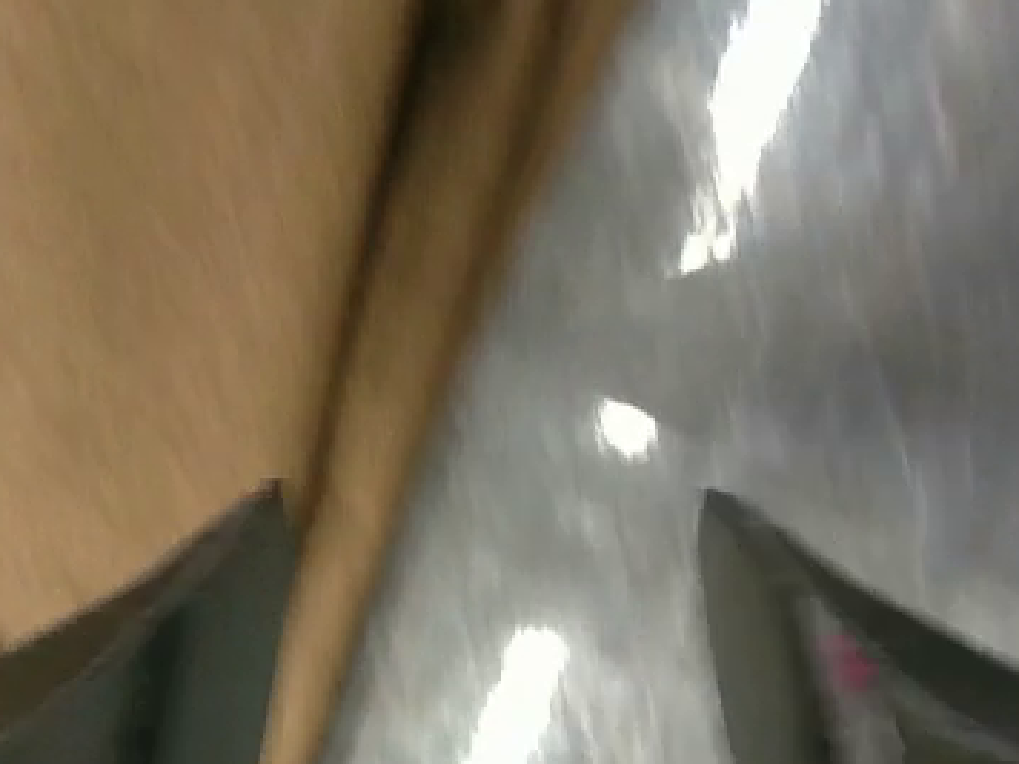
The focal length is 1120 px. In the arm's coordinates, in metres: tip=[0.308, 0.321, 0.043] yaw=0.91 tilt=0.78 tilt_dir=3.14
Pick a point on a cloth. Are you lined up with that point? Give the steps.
Cloth: pixel (115, 44)
Going straight down, the gripper lands at: (593, 453)
Offset right in the image ≈ -0.088 m
Offset up in the image ≈ 0.062 m
Image right, in the arm's axes = (cos(yaw), sin(yaw)) = (cos(0.91), sin(0.91)) = (0.614, 0.790)
Image up, in the arm's axes = (-sin(yaw), cos(yaw)) = (-0.790, 0.614)
Move = offset right · image right + offset up · image up = -0.088 · (0.614, 0.790) + 0.062 · (-0.790, 0.614) = (-0.103, -0.031) m
New position = tip + move = (0.308, 0.321) + (-0.103, -0.031) = (0.205, 0.290) m
Length of the move = √((-0.103)² + (-0.031)²) = 0.108 m
Lined up (within 0.02 m)? 0.108 ≥ 0.02, so no
